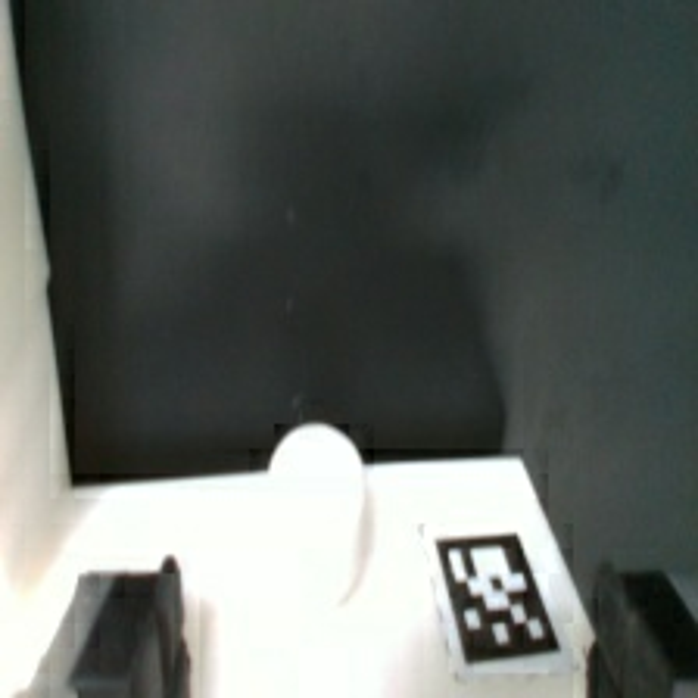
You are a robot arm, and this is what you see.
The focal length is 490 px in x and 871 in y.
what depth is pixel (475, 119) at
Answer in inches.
4.3 inches
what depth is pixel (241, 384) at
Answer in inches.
4.6 inches
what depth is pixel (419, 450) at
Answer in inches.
5.1 inches
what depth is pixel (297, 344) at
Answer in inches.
4.6 inches
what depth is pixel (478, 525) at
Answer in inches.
4.1 inches
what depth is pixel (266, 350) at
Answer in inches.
4.6 inches
